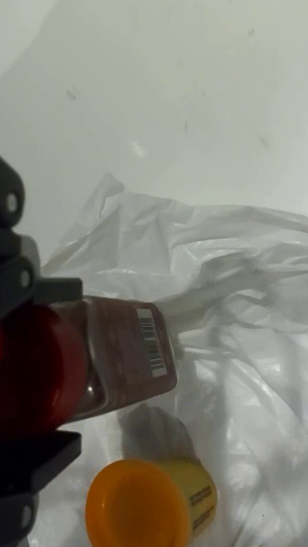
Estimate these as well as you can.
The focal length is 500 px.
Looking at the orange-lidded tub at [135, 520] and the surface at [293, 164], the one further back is the surface at [293, 164].
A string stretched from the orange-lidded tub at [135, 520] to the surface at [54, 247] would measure 0.181 m.
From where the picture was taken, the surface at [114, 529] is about 0.223 m away.
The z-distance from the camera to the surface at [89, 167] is 0.331 m.
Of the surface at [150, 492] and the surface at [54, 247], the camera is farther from the surface at [54, 247].
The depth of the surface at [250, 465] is 0.250 m.
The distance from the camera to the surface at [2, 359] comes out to 0.146 m.
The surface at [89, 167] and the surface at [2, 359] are 0.208 m apart.
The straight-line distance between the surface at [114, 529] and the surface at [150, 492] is 0.026 m.
